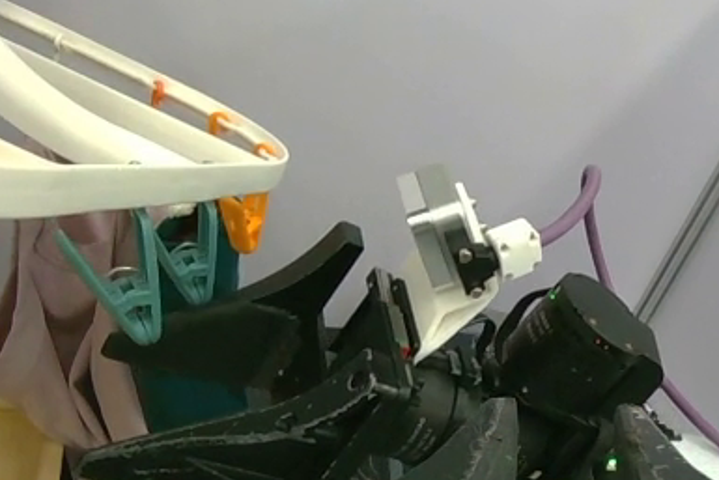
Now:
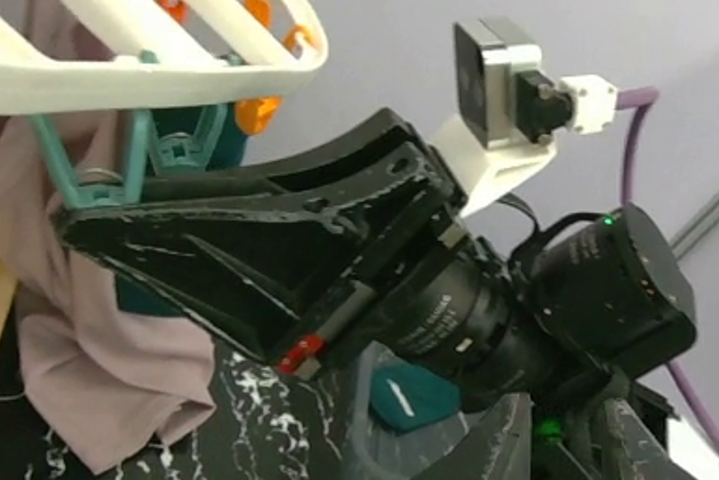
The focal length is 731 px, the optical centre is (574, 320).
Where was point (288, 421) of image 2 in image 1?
out of view
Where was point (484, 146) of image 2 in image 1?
moved
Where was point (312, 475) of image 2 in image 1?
out of view
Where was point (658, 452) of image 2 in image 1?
on the gripper
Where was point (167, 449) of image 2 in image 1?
out of view
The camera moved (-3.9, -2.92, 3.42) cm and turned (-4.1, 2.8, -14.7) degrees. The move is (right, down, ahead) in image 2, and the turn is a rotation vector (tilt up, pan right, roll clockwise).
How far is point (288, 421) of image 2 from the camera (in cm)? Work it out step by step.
Same point in image 1: out of view, so can't triangulate
Depth by eye ≈ 72.0 cm
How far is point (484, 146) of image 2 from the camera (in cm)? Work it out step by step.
Same point in image 1: it moved, so can't triangulate
Depth by eye ≈ 29.4 cm
